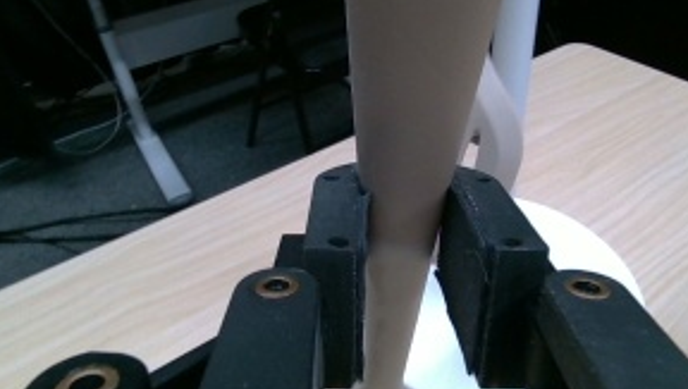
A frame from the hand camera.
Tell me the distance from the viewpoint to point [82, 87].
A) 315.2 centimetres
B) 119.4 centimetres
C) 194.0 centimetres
C
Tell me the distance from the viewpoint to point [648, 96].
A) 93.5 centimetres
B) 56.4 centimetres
B
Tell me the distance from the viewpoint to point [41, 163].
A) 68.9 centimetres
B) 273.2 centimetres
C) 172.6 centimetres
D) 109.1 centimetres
C
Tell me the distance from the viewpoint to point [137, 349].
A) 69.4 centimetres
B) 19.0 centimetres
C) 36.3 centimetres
C
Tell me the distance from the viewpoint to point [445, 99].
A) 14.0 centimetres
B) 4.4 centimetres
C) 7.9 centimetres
C
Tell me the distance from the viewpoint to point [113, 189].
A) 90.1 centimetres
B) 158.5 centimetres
B
